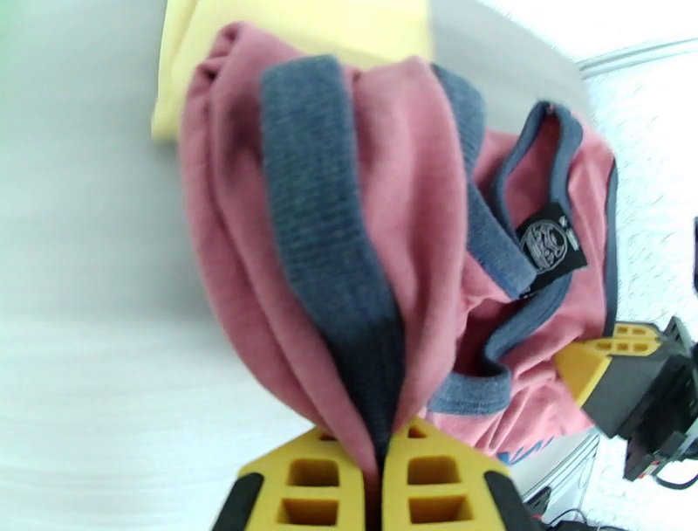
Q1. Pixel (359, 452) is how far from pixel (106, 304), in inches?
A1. ~7.8 in

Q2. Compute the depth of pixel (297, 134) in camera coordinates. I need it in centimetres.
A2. ~6.6 cm

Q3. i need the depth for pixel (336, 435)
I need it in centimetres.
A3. ~6.8 cm

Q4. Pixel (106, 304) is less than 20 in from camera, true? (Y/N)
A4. Y

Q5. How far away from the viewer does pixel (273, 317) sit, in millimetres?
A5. ~70 mm

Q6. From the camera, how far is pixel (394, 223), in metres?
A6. ~0.073 m

